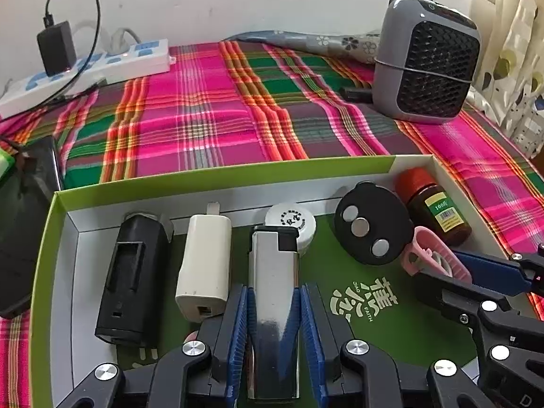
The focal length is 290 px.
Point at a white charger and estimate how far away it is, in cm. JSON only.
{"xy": [203, 268], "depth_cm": 11.0}
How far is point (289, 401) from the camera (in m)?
0.10
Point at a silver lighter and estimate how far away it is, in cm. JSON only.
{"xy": [274, 287], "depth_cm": 11.9}
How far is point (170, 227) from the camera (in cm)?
14.8
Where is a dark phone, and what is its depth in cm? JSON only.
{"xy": [21, 226], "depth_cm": 14.7}
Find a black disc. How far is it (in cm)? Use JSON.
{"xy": [370, 223], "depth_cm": 15.1}
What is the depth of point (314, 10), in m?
0.40
